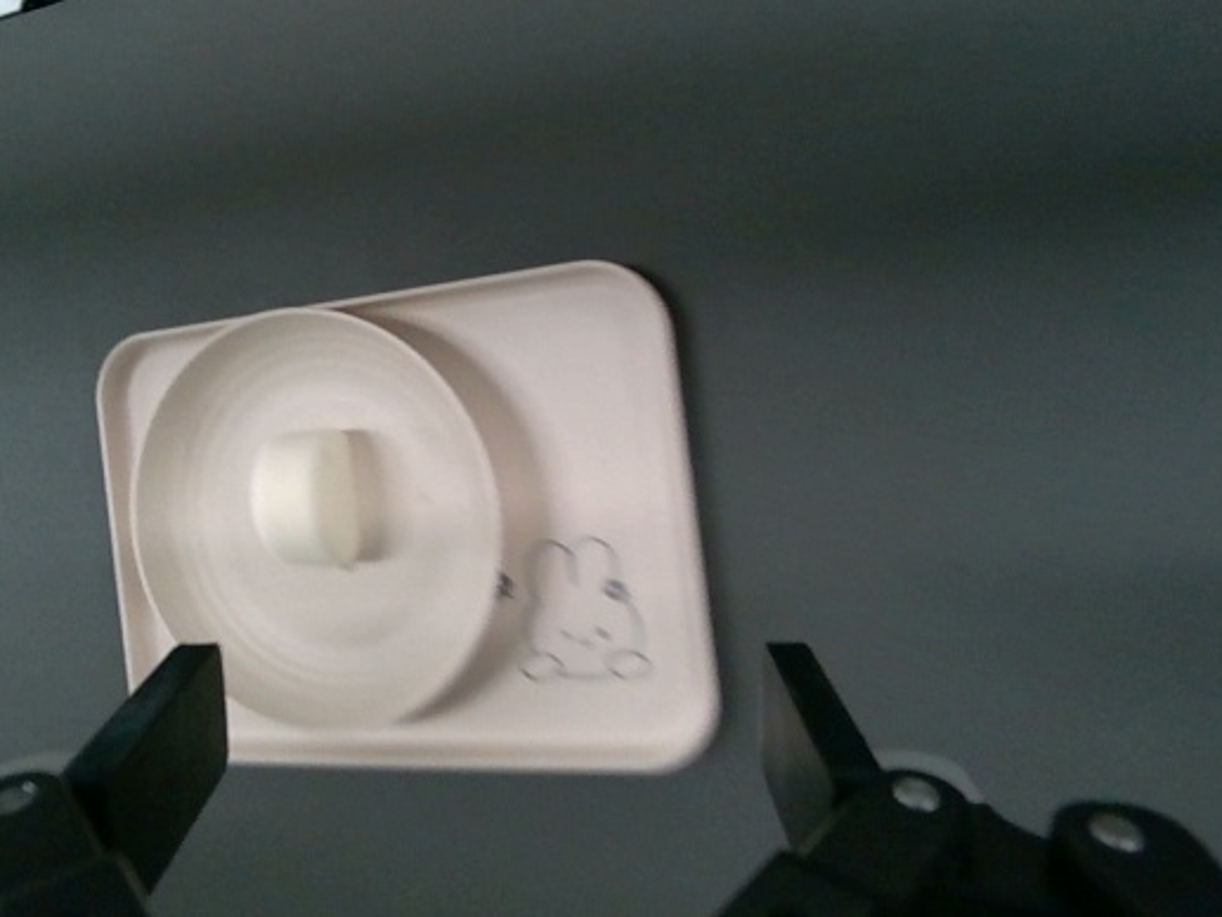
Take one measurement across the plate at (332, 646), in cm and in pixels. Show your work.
True span ≈ 20.4 cm
Edges: (182, 371), (460, 671)
Apparent span = √((460 - 182)² + (671 - 371)²) = 409 px
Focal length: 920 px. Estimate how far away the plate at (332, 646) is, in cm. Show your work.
Depth = focal length × true span / apparent span = 920 × 20.4 / 409 = 45.9 cm
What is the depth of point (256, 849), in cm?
46.3
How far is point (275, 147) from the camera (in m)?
0.46
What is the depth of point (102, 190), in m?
0.49
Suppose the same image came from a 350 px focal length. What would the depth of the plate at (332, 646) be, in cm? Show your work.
Depth = focal length × true span / apparent span = 350 × 20.4 / 409 = 17.5 cm
